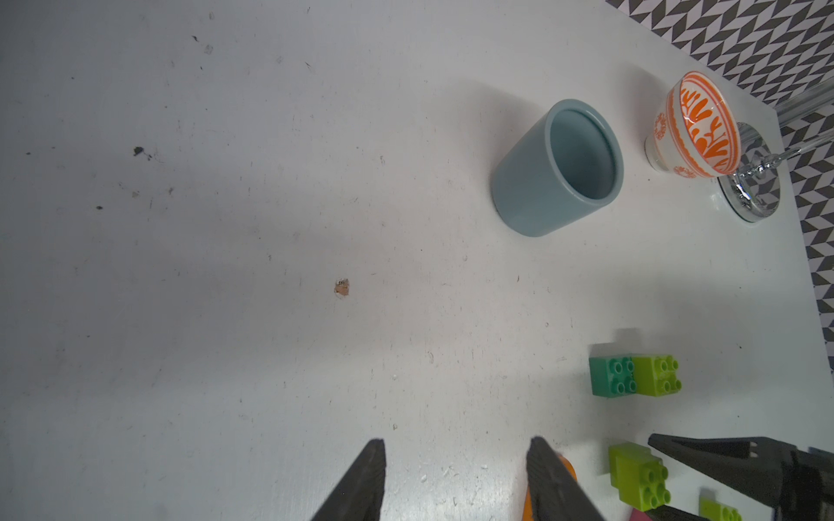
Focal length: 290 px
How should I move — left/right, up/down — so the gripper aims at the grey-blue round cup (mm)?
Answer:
Right by 77 millimetres; up by 57 millimetres
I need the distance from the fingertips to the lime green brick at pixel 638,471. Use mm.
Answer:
230 millimetres
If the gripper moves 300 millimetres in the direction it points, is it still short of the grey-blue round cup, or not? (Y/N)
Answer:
N
